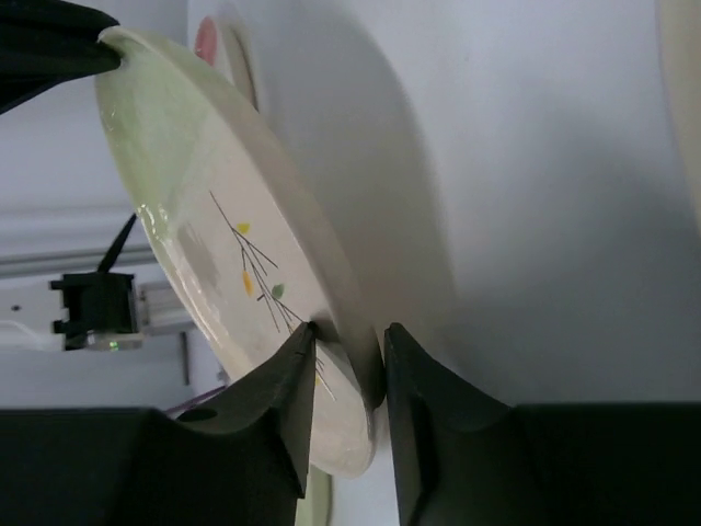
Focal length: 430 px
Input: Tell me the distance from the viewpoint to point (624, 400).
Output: about 8.8 cm
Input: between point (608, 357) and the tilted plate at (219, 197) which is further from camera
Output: the tilted plate at (219, 197)
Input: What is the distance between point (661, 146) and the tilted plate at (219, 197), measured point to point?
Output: about 15.4 cm
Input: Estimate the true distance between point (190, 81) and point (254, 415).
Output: about 10.5 cm
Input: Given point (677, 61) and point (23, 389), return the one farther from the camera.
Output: point (23, 389)
